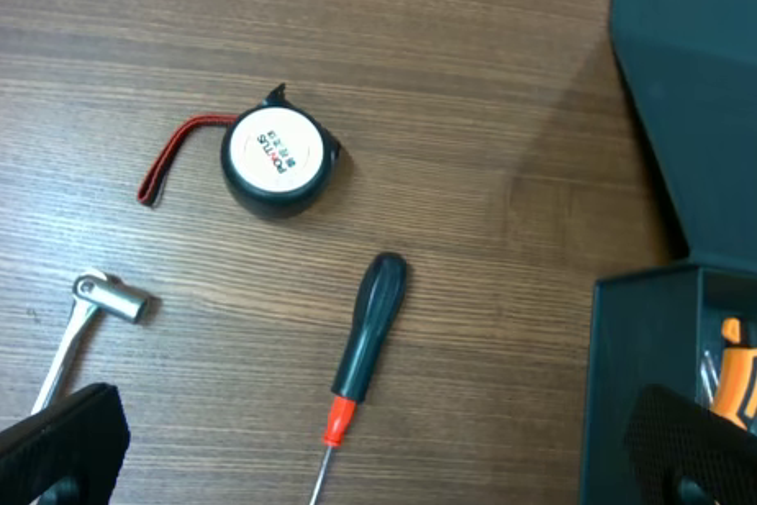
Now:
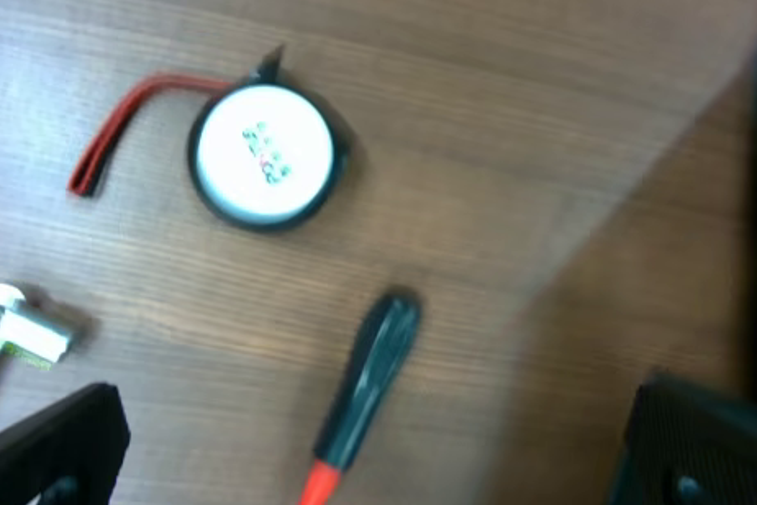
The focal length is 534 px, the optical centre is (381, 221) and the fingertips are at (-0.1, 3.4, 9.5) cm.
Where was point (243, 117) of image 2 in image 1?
[258, 128]
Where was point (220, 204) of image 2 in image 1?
[246, 187]
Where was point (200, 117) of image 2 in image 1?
[228, 131]
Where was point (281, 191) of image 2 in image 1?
[289, 176]
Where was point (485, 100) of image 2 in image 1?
[440, 115]
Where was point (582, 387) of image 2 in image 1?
[554, 332]
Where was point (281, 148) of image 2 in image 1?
[286, 147]
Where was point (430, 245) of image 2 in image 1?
[408, 224]
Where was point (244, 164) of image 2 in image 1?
[261, 160]
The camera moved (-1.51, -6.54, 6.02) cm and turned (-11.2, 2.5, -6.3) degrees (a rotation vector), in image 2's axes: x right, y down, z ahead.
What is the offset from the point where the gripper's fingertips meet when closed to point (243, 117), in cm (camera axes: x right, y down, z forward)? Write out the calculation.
Match in image 1: (258, 128)
Lens distortion: small
Corrected for the turn = (258, 128) rotated by (11.2, -2.5, 6.3) degrees = (243, -2)
Shift in y = -2 - 117 = -119 px
Pixels from centre = -2 - 221 = -223 px
Depth = (focal length * move down - pixels from centre * move ahead) / shift = (534 * (-6.54) - (-223) * 6.02) / (-119) = (-3492.36 - (-1342.46)) / (-119) = -2149.9 / (-119) = 18.1 cm
Right of the camera = (x - centre x) * depth / focal length = (243 - 381) * 18.1 / 534 = -4.7 cm
Down from the camera = (y - centre y) * depth / focal length = (117 - 221) * 18.1 / 534 = -3.5 cm
Offset = (right, down, depth) - fingertips = (-4.7, -3.5, 18.1) - (-0.1, 3.4, 9.5) = (-4.6, -6.9, 8.6) cm
Would the fingertips close on that exact spot? no
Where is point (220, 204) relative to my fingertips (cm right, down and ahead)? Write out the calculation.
Match in image 1: (246, 187)
Lens distortion: small
Corrected for the turn = (246, 187) rotated by (11.2, -2.5, 6.3) degrees = (226, 62)
Shift in y = 62 - 204 = -142 px
Pixels from centre = 62 - 221 = -159 px
Depth = (focal length * move down - pixels from centre * move ahead) / shift = (534 * (-6.54) - (-159) * 6.02) / (-142) = (-3492.36 - (-957.18)) / (-142) = -2535.18 / (-142) = 17.9 cm
Right of the camera = (x - centre x) * depth / focal length = (220 - 381) * 17.9 / 534 = -5.4 cm
Down from the camera = (y - centre y) * depth / focal length = (204 - 221) * 17.9 / 534 = -0.6 cm
Offset = (right, down, depth) - fingertips = (-5.4, -0.6, 17.9) - (-0.1, 3.4, 9.5) = (-5.3, -4.0, 8.4) cm
Would the fingertips close on that exact spot? no
